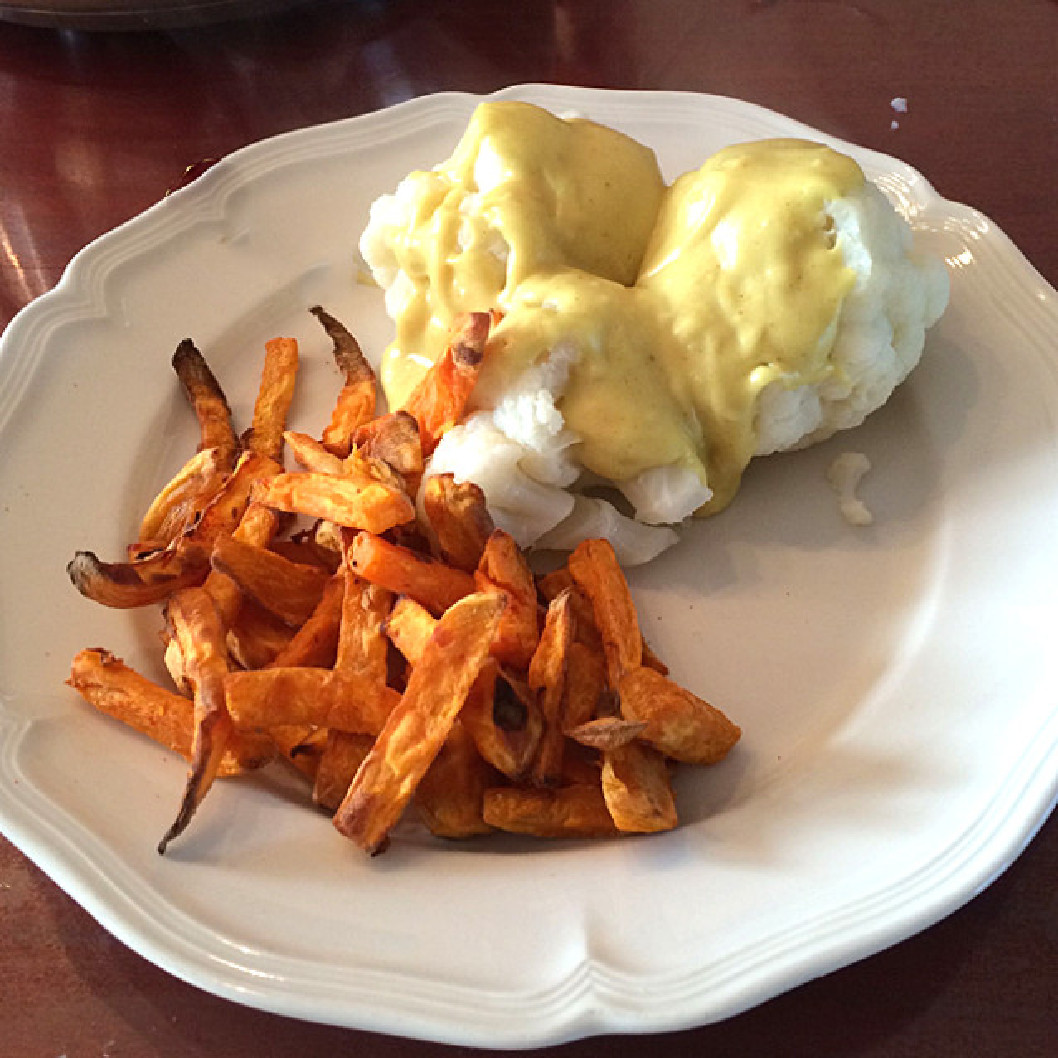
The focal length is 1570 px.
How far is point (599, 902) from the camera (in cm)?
37.4
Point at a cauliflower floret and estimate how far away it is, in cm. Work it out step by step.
Position in the image: (861, 327)
Endpoints: (805, 446), (907, 228)
Apparent size = √((907 − 805)² + (446 − 228)²) = 241 px
Actual size ≈ 7.1 cm
Distance from the camera = focal length × actual size ÷ apparent size = 1570 × 7.1 ÷ 241 = 46.3 cm
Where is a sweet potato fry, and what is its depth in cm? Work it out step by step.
Position in the image: (208, 694)
Endpoints: (165, 849), (201, 591)
Apparent size = √((201 − 165)² + (849 − 591)²) = 260 px
Actual size ≈ 6.4 cm
Distance from the camera = focal length × actual size ÷ apparent size = 1570 × 6.4 ÷ 260 = 38.6 cm
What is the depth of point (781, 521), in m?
0.468
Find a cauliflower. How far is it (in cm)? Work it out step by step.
Position in the image: (644, 324)
Endpoints: (395, 344), (922, 344)
Apparent size = 922 − 395 = 527 px
Actual size ≈ 15.2 cm
Distance from the camera = focal length × actual size ÷ apparent size = 1570 × 15.2 ÷ 527 = 45.3 cm
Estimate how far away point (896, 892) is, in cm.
36.8
